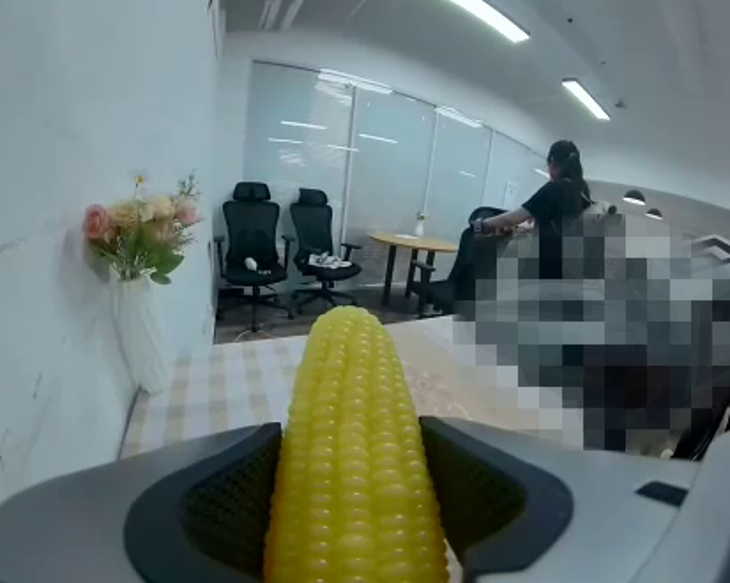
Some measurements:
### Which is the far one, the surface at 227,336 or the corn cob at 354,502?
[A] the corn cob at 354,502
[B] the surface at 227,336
B

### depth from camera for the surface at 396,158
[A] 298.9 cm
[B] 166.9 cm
A

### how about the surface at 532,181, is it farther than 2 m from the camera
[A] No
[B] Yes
B

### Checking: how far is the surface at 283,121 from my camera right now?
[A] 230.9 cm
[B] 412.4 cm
A

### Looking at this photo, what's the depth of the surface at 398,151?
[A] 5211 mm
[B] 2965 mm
B

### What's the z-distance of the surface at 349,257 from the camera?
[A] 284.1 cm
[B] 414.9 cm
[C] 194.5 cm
A

